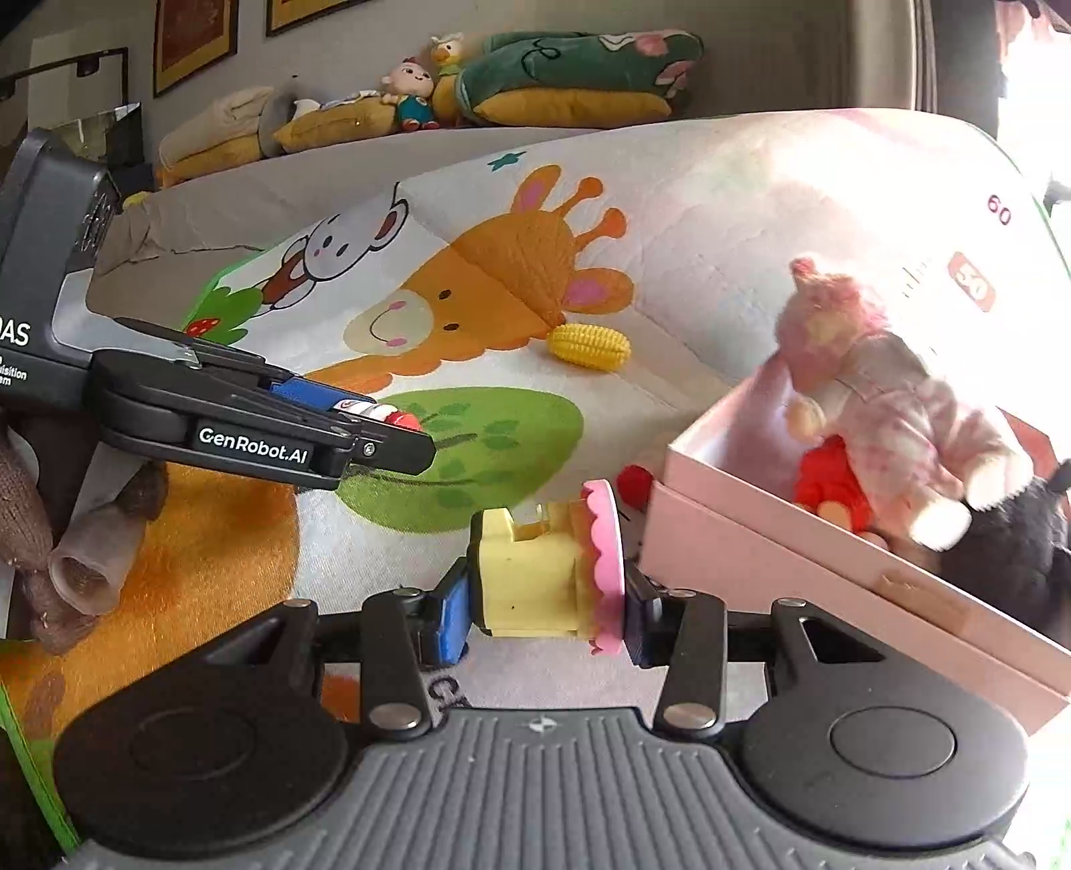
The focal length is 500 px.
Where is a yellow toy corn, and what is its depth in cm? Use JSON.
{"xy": [589, 345], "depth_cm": 36.3}
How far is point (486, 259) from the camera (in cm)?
46.9
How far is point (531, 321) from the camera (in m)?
0.44
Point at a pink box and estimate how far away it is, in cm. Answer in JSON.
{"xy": [719, 533], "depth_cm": 17.7}
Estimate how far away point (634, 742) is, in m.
0.05
